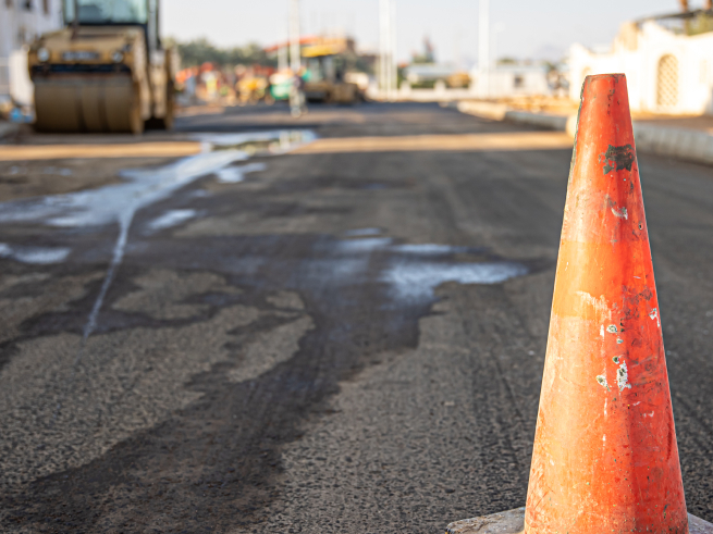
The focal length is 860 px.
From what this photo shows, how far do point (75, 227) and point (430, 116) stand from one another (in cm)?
2840

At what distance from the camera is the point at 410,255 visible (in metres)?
6.32

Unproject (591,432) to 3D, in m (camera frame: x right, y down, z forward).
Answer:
(0.56, 0.40, 2.04)

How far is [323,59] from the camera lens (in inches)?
2158

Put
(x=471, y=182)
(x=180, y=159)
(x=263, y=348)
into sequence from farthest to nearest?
(x=180, y=159) > (x=471, y=182) > (x=263, y=348)

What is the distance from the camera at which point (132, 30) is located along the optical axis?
1999 centimetres

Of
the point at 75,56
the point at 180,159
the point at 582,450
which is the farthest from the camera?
the point at 75,56

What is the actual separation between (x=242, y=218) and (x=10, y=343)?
4048 mm

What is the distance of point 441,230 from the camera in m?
7.42

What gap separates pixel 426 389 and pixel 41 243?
4409 mm

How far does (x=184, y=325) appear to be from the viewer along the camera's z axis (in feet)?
14.9

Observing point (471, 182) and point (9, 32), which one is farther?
point (9, 32)

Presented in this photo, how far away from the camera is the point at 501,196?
9629 millimetres

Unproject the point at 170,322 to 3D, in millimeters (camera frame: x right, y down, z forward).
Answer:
(-982, 293, 4607)

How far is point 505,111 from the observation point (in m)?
32.2

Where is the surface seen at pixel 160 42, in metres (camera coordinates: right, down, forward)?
(-4.89, -5.61, 21.83)

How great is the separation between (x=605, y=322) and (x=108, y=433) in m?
1.89

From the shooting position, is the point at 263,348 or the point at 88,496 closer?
the point at 88,496

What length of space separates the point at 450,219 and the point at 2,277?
3958 millimetres

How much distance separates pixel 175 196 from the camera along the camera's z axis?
385 inches

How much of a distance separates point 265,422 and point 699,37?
29.8 metres

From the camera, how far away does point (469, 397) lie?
135 inches

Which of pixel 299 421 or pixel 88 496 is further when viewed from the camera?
pixel 299 421
